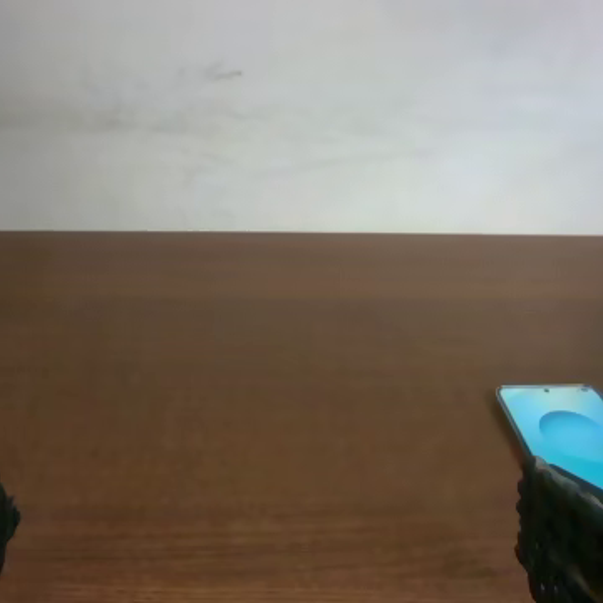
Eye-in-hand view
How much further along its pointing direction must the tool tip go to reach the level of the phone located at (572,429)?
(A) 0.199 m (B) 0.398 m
A
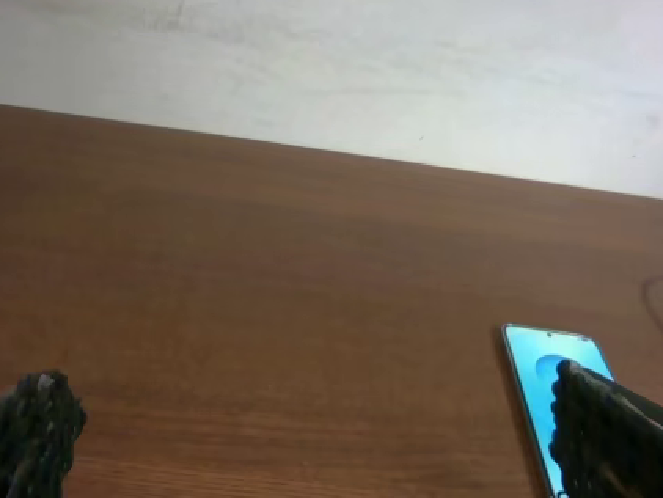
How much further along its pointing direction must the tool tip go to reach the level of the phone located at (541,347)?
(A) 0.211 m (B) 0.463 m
A
